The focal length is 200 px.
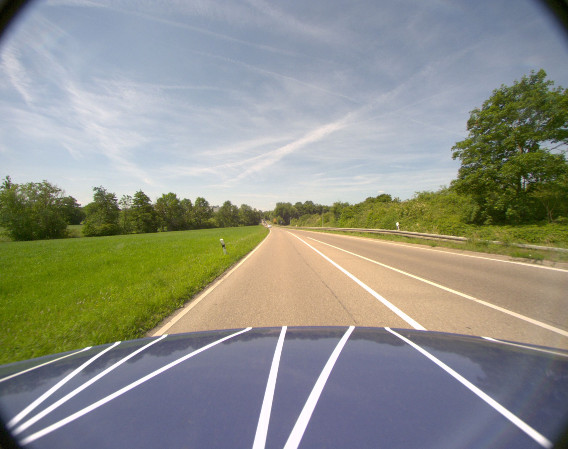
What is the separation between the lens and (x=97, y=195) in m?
62.5

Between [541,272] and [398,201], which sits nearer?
[541,272]

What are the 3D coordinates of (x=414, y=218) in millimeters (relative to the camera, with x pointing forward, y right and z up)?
(18427, 11931, 713)

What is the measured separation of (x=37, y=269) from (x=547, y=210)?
25.0 meters

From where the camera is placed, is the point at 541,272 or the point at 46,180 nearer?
the point at 541,272

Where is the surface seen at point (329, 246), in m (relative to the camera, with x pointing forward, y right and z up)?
(13.55, 3.02, -1.36)

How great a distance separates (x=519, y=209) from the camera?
10.9m

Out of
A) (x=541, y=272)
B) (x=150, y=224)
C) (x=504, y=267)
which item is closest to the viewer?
(x=541, y=272)

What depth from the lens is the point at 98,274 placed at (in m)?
7.34

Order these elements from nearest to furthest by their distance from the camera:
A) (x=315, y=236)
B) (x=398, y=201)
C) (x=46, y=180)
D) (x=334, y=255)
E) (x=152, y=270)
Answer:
(x=152, y=270) → (x=334, y=255) → (x=315, y=236) → (x=398, y=201) → (x=46, y=180)

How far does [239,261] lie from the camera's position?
30.5 ft

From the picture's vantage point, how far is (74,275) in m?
7.01

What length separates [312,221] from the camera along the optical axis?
59656mm

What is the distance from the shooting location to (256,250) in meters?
13.1

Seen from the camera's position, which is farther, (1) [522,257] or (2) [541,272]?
(1) [522,257]

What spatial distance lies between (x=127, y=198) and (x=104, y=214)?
27.8 ft

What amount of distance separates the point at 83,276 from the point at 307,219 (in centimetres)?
5708

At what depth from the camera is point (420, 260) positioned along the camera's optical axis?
7.92m

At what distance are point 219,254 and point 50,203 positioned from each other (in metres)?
69.3

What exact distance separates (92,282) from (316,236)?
20.1 m

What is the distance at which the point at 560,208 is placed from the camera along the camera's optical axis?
12.1 metres

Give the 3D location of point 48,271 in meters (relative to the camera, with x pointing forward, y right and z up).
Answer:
(7.77, -9.20, -1.75)

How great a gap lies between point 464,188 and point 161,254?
2013 cm
